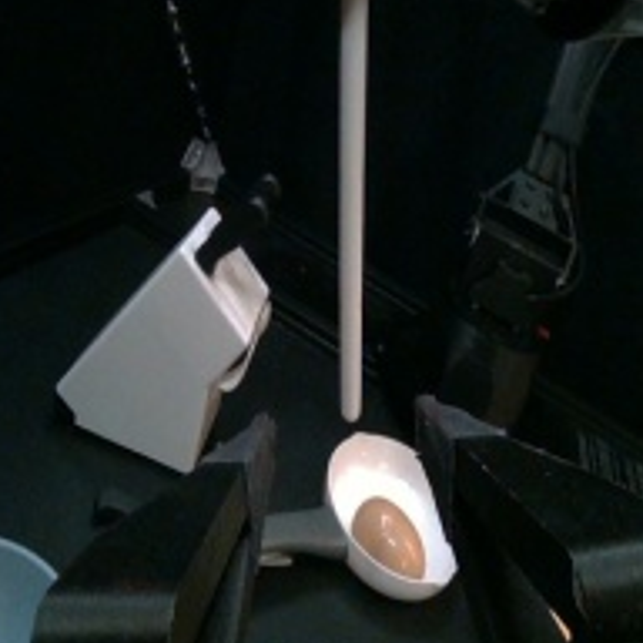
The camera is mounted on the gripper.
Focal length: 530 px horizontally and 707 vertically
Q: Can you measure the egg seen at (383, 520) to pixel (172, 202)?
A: The 3D distance between the egg seen at (383, 520) and pixel (172, 202) comes to 0.483 m.
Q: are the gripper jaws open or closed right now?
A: The gripper is open, with its two jaws spread apart.
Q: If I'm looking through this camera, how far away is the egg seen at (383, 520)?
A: From the look of it, the egg seen at (383, 520) is 0.406 m from the camera.
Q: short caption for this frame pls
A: Wrist view of a brown egg-shaped object in a white scoop
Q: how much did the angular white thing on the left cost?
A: Can't tell its price from a photo
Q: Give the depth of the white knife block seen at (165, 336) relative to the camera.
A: In camera coordinates, the white knife block seen at (165, 336) has a depth of 0.385 m.
